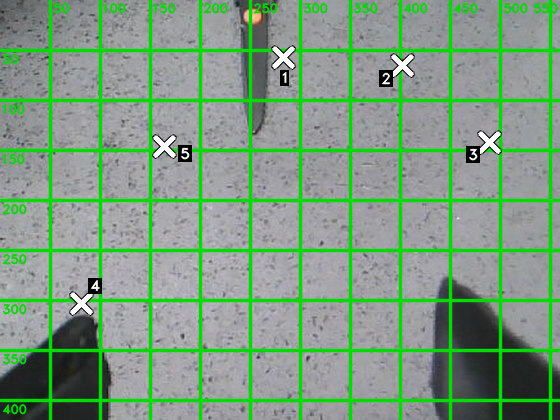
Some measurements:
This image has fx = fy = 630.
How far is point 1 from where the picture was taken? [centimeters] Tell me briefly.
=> Somewhere near 35.0 centimetres.
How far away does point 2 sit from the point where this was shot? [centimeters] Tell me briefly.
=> About 35.6 centimetres.
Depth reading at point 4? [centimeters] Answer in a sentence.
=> It's 26.2 centimetres away.
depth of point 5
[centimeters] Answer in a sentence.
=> I'd estimate 30.9 centimetres.
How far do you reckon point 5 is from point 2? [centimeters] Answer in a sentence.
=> The distance is about 14.3 centimetres.
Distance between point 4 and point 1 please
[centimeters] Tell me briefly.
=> roughly 17.4 centimetres
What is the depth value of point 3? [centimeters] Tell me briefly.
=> About 33.1 centimetres.
